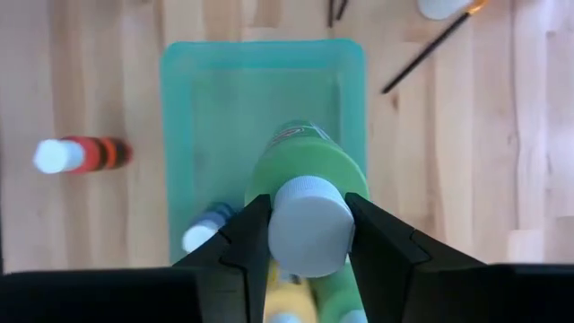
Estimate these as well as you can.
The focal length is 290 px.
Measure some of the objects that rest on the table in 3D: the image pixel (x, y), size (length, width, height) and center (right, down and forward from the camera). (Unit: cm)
1. red bottle: [73, 154], [3.1, 3.0, 9.9], [-18.4, -0.7, 27.5] cm

